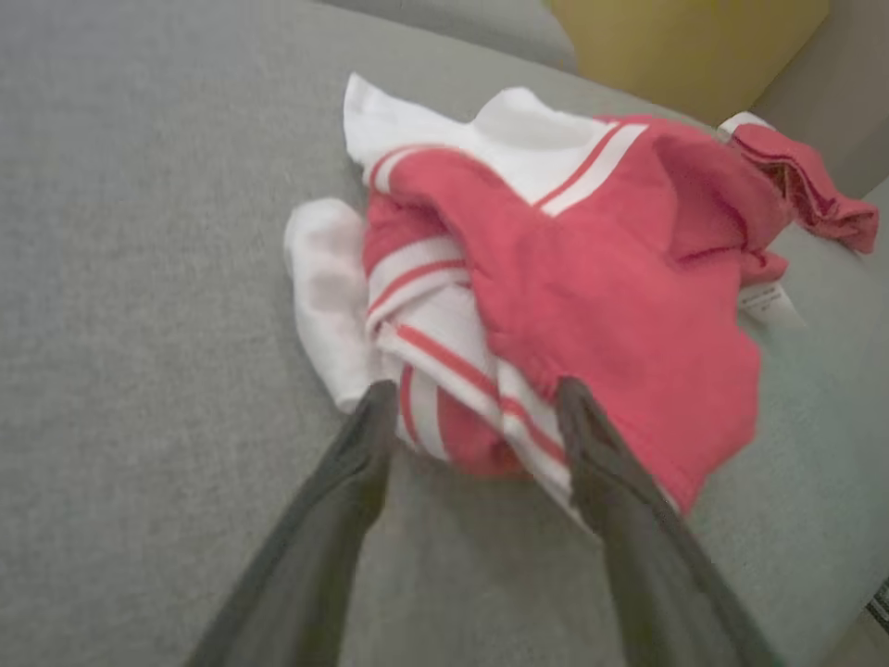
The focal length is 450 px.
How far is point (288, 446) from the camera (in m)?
0.117
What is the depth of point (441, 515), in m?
0.127
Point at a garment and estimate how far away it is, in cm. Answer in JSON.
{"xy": [554, 253], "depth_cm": 11.4}
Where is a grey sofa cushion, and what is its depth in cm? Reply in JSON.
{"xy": [114, 137], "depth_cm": 14.5}
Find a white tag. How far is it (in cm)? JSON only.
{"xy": [764, 299], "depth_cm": 24.7}
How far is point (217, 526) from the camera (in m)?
0.103
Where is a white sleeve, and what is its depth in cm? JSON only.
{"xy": [323, 230], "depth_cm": 12.7}
